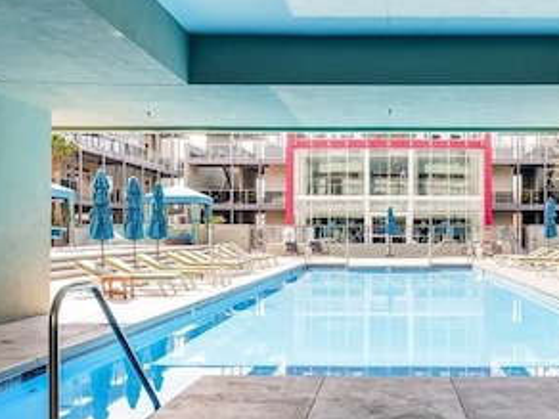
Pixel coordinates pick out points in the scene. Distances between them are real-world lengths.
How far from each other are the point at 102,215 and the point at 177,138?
111 ft

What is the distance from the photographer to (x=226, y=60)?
28.7 feet

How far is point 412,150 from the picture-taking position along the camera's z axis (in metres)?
37.9

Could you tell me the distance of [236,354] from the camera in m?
8.62

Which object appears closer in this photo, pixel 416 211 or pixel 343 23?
pixel 343 23

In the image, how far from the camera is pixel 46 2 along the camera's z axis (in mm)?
5759

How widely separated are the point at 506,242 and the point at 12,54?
26.6 m

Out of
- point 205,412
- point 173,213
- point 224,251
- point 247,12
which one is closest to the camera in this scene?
point 205,412

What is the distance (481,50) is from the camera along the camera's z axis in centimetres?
820

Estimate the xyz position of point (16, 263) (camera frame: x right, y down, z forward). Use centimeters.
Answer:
(-356, 76, 1000)

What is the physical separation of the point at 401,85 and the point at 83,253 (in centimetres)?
1725

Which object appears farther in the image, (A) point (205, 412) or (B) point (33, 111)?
(B) point (33, 111)

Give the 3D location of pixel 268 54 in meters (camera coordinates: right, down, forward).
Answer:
(-0.09, -1.95, 8.68)

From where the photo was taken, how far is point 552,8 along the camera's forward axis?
7.05m

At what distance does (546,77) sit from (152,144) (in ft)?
140

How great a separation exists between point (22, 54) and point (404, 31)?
4.23 meters

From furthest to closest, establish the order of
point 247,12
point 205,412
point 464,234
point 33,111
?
point 464,234 > point 33,111 > point 247,12 > point 205,412

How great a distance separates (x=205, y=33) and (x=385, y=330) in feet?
17.0

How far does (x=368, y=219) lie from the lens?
125ft

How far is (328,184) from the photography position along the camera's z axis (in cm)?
3841

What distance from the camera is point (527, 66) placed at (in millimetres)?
8074

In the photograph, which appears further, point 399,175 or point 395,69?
point 399,175

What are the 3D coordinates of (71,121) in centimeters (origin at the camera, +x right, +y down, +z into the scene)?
(-342, -147, 1217)
